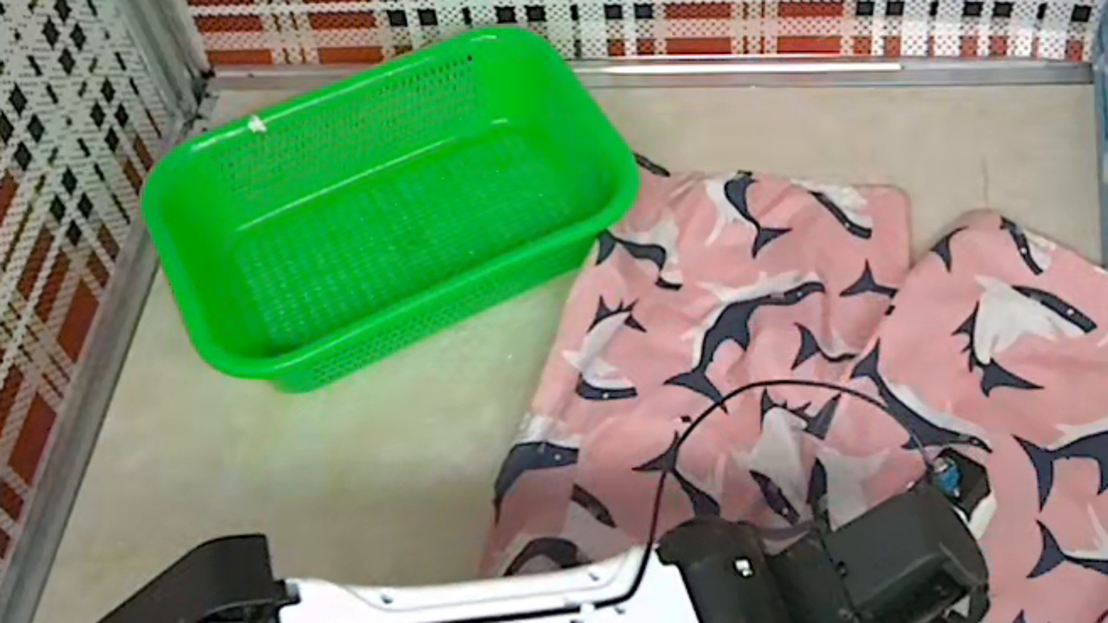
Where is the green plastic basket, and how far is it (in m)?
(336, 233), 1.110 m
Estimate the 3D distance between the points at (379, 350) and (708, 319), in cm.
27.2
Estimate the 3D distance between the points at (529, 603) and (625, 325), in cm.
51.6
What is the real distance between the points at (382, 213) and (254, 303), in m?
0.136
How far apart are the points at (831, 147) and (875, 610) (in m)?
0.625
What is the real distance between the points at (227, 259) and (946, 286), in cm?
63.1
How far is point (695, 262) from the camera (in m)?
1.091
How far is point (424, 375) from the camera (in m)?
1.023
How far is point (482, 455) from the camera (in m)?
0.979
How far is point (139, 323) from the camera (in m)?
1.060
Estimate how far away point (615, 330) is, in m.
1.003
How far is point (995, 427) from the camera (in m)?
0.977
